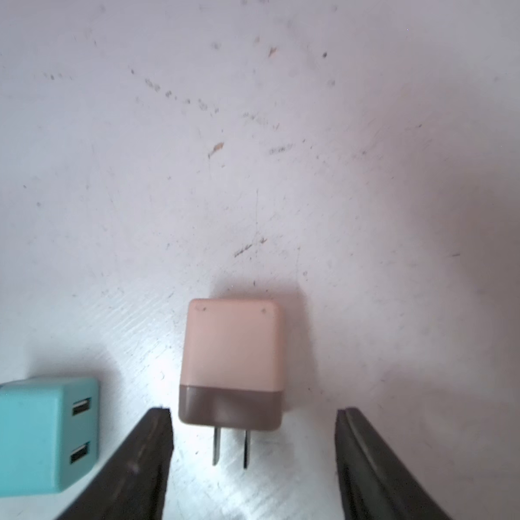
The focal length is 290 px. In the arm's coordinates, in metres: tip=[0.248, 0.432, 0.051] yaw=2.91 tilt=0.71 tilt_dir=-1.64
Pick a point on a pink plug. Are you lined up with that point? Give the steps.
Pink plug: at (233, 351)
Spot straight below the gripper: (267, 416)
Offset right in the image ≈ -0.013 m
Offset up in the image ≈ 0.021 m
Image right, in the arm's axes = (cos(yaw), sin(yaw)) = (cos(2.91), sin(2.91)) = (-0.973, 0.230)
Image up, in the arm's axes = (-sin(yaw), cos(yaw)) = (-0.230, -0.973)
Move = offset right × image right + offset up × image up = -0.013 × (-0.973, 0.230) + 0.021 × (-0.230, -0.973) = (0.008, -0.023) m
New position = tip + move = (0.248, 0.432) + (0.008, -0.023) = (0.256, 0.409) m
Distance to move = √(0.008² + (-0.023)²) = 0.024 m
Lined up (within 0.02 m)? 0.024 ≥ 0.02, so no
